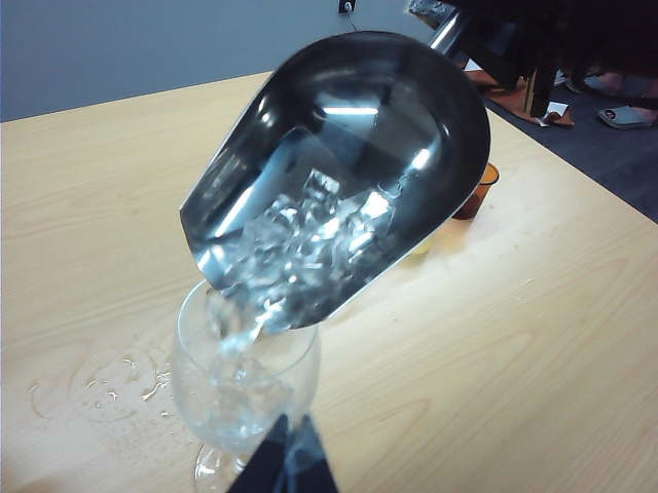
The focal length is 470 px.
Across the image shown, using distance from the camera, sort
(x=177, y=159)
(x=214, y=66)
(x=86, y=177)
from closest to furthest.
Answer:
(x=86, y=177) → (x=177, y=159) → (x=214, y=66)

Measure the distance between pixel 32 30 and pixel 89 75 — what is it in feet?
0.76

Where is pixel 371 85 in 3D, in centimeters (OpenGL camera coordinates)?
(1.9, 8.9, -25.6)

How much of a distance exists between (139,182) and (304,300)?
419mm

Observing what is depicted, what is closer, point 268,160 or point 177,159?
point 268,160

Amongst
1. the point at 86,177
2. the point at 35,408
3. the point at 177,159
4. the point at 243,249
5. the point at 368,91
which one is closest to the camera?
the point at 243,249

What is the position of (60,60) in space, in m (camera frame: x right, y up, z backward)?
(-0.940, 0.637, -1.586)

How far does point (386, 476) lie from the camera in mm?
370

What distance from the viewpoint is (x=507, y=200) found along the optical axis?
2.100 ft

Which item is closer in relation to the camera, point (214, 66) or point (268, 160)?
point (268, 160)

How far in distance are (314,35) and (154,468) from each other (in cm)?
216.2

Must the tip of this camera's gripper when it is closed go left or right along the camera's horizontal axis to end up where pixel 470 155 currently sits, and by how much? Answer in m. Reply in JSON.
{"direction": "right", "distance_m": 0.077}

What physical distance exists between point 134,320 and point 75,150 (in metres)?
0.28

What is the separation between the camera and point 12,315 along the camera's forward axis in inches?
16.51

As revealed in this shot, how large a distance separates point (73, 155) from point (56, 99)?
1.34 meters

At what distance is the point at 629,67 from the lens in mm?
234

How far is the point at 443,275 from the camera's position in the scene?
0.53 metres

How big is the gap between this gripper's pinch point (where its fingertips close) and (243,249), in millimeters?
145

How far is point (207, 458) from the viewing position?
36.1cm

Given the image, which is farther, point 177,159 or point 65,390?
point 177,159

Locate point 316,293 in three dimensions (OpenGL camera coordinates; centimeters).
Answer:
(-1.0, -2.2, -22.2)

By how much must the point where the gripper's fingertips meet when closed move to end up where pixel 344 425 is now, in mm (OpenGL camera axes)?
(15, -112, -298)

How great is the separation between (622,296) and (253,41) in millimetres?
1867

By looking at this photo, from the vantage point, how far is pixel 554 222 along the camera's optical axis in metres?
0.62

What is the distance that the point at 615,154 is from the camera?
2277mm

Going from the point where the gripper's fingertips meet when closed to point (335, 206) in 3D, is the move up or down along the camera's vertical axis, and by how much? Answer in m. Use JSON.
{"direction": "up", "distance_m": 0.059}

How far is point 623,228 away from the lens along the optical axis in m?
0.63
